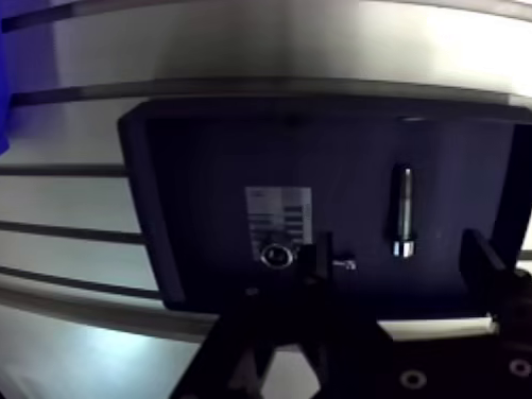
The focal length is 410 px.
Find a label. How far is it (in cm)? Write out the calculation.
Location: (278, 204)
Edges: (248, 223), (311, 221)
Size in the image = sqrt((311 - 248)^2 + (223 - 221)^2) = 63 px
Physical size ≈ 3.6 cm
Depth = focal length * physical size / size in the image = 410 * 3.6 / 63 = 23.4 cm
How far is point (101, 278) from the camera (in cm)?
27.0
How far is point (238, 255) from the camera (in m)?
0.24
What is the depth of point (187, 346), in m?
0.28
